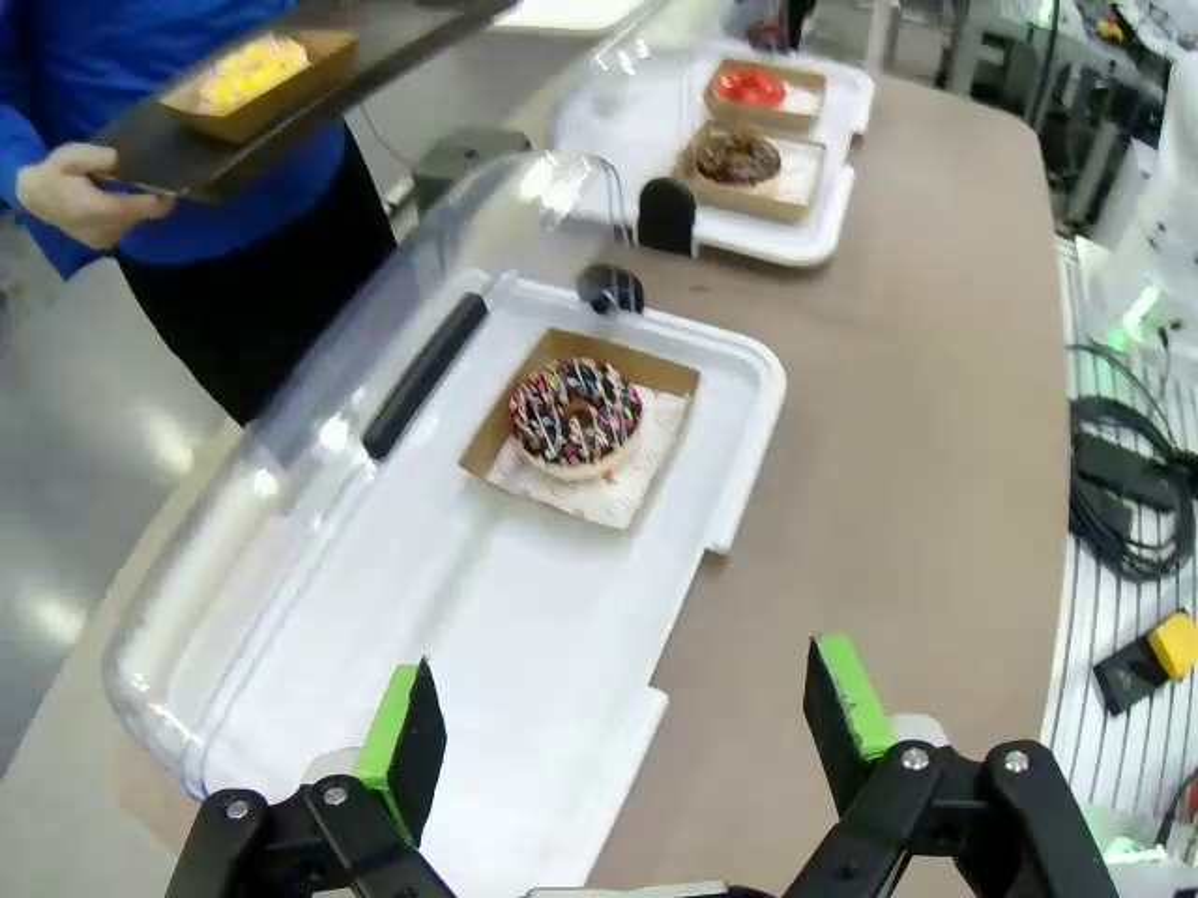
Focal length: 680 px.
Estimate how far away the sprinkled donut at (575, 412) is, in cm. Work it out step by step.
Actual span ≈ 8.9 cm
Edges: (533, 461), (621, 374)
Span in the image = √((621 - 533)² + (461 - 374)²) = 124 px
Depth = focal length × actual span / span in the image = 680 × 8.9 / 124 = 48.8 cm
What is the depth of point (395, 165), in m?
2.307
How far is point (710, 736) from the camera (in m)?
0.387
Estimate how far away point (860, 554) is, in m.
0.445
